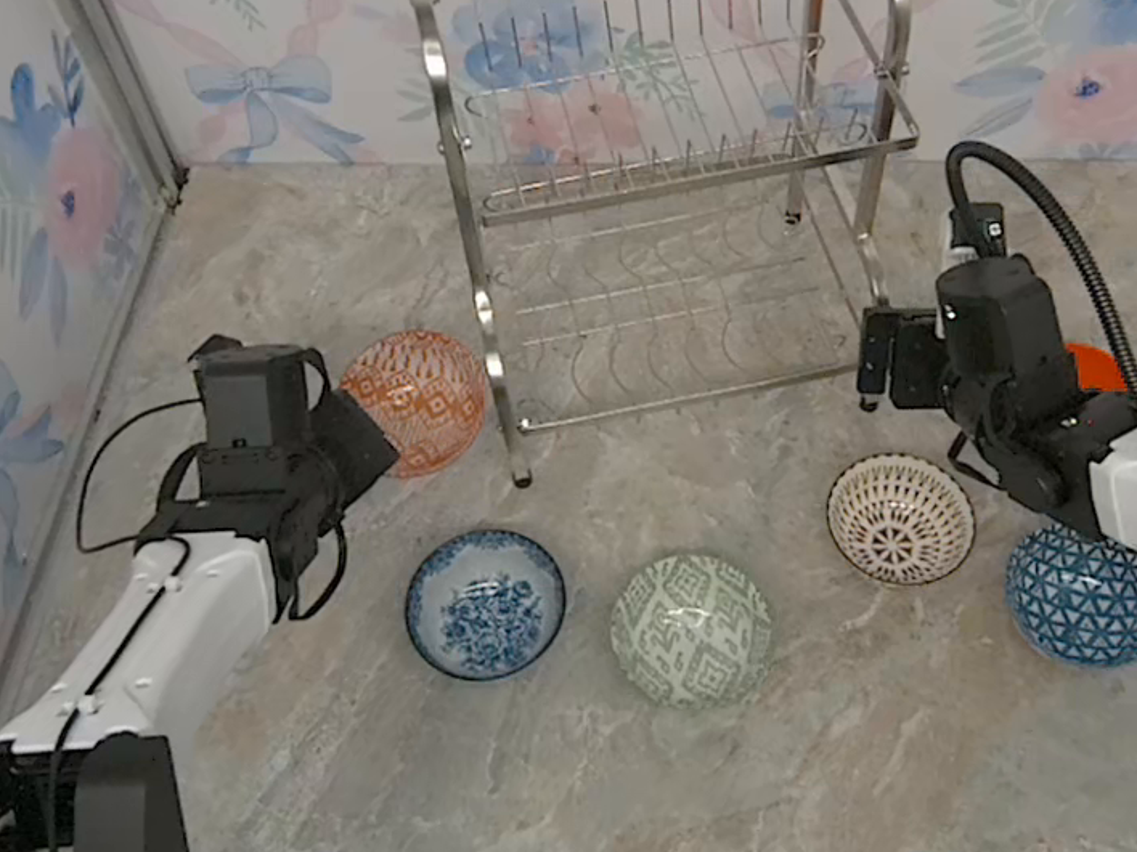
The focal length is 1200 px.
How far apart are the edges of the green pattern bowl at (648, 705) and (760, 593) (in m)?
0.12
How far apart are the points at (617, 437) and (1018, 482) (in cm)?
42.5
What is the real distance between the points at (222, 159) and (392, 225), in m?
0.22
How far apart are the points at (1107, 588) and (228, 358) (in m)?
0.66
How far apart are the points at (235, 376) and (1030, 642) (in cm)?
60.3
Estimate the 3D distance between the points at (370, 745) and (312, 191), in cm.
57.1
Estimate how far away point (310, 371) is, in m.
1.07
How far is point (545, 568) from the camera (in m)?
0.90
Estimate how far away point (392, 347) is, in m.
0.92
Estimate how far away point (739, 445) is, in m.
1.03
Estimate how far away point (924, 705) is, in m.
0.89
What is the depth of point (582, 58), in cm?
115.1
